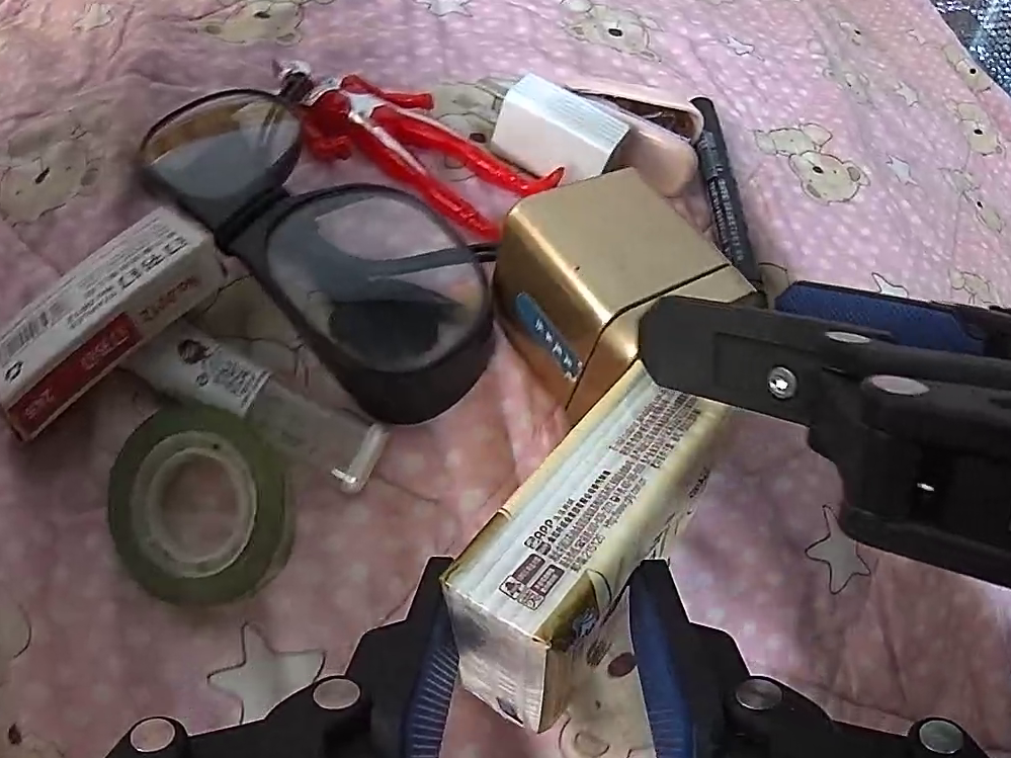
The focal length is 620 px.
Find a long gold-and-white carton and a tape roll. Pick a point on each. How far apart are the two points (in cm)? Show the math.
Long gold-and-white carton: pixel (596, 528), depth ~ 10.7 cm
Tape roll: pixel (202, 503), depth ~ 13.6 cm
Offset across the image ~ 9.4 cm
Depth offset = 13.6 - 10.7 = 2.9 cm
Total distance = sqrt(offset across the image**2 + depth offset**2) = sqrt(9.4**2 + 2.9**2) = 9.8 cm
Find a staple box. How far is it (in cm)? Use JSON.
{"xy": [100, 316], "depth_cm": 12.2}
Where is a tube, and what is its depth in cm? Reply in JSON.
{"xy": [241, 388], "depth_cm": 14.5}
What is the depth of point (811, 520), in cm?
18.5
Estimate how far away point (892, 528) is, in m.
0.07
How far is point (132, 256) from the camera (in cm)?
13.5
